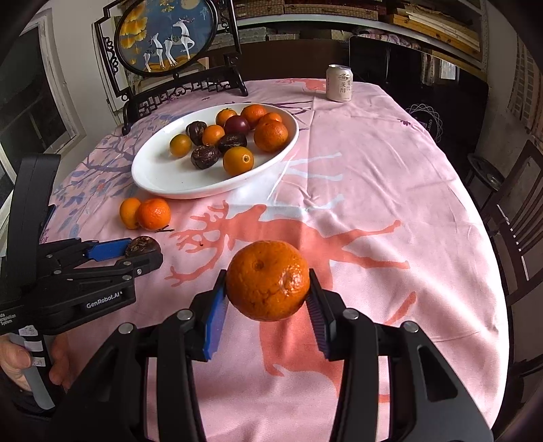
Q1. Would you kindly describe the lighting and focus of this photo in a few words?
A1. Well lit and mostly sharp.

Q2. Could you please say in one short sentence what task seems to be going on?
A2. Grippers seem to be picking up fruit at a table with a white dish on it.

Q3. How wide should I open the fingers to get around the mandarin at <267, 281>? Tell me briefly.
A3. Looks like 4.3 cm.

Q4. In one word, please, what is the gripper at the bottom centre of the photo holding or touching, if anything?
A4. Fruit

